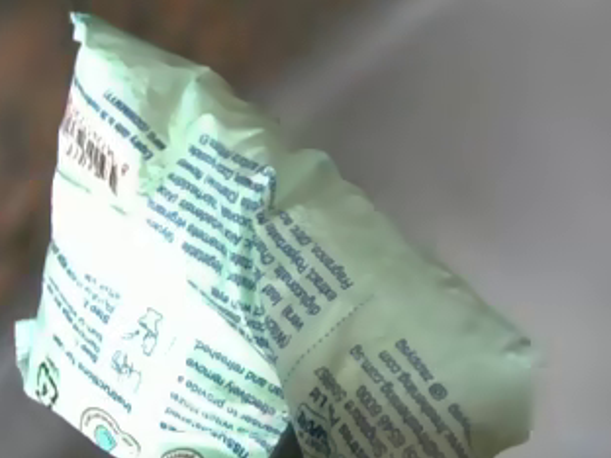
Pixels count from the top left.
Locate the pale green packet with one point. (Use "can't see it" if it's out of view.)
Answer: (237, 337)
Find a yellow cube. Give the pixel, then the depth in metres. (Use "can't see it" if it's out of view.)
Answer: can't see it
